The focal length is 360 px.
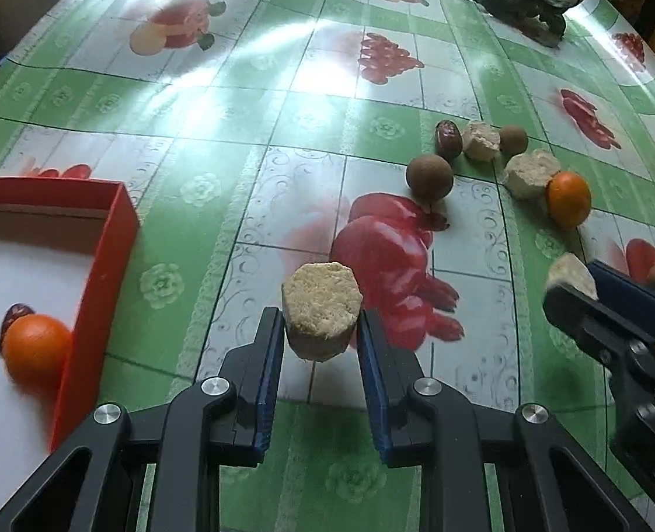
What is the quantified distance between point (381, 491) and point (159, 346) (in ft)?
0.360

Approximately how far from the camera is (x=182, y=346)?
14.2 cm

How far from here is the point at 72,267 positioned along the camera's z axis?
147mm

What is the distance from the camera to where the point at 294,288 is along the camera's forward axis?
0.115 meters

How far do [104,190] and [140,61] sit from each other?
0.516 ft

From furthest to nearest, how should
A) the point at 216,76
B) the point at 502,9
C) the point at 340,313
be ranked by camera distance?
1. the point at 502,9
2. the point at 216,76
3. the point at 340,313

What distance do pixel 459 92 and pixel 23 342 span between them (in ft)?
1.030

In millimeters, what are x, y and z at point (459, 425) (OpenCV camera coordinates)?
(29, 35, 69)

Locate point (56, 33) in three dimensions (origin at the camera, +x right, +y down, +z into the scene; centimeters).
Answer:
(-25.6, -21.2, 21.2)

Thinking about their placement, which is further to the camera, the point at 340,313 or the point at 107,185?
the point at 107,185

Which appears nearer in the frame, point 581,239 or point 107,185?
point 107,185

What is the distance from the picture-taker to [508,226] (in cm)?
18.9

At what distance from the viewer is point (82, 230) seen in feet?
0.515

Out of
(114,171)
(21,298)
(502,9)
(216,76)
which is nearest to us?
(21,298)

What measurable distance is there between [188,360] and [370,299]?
84 mm

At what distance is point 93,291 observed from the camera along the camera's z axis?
0.122m

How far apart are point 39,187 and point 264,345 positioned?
156mm

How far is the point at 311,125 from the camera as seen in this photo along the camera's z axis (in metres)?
0.213

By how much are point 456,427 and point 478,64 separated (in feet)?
1.076

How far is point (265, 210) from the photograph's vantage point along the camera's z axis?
0.179m

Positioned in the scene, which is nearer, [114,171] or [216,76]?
[114,171]

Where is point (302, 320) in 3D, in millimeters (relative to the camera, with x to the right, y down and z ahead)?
(-8, 17, 110)

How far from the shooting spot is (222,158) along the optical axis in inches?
7.68
